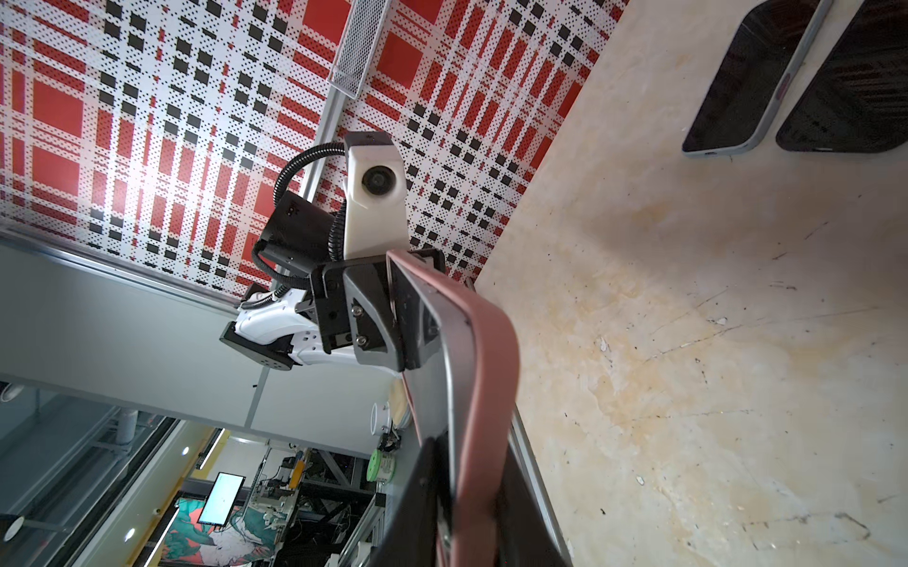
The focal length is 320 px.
The planar move that aligns the end effector with the phone @ 777,30 is 29.6 cm right and 14.6 cm up.
The axial distance from the jaws to the phone @ 777,30 is 29.2 cm.
The pink case @ 474,534 is located 2.7 cm from the end effector's fingertips.
